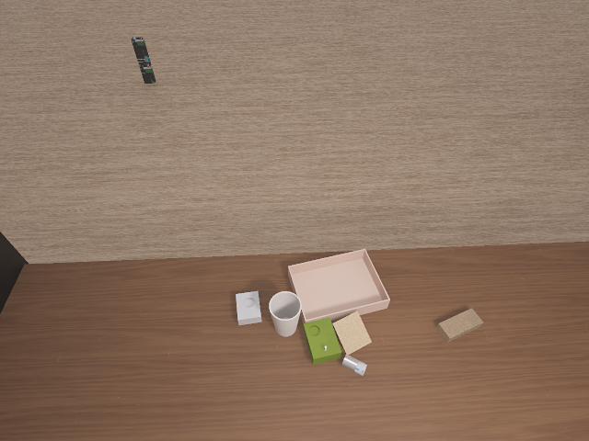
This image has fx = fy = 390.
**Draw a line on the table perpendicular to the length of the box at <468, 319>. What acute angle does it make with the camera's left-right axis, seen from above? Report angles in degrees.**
66 degrees.

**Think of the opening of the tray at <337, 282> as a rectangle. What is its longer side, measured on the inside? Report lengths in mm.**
205 millimeters.

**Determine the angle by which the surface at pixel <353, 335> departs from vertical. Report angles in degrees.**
61 degrees.

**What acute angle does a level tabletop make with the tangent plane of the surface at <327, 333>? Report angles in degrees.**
0 degrees.

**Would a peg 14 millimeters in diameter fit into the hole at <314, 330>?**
Yes.

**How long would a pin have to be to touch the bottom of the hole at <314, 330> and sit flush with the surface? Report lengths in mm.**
6 millimeters.

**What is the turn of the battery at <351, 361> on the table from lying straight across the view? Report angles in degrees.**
28 degrees.

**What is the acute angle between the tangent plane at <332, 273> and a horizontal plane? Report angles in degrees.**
0 degrees.

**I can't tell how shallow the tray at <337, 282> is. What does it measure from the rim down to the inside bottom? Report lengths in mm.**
38 millimeters.

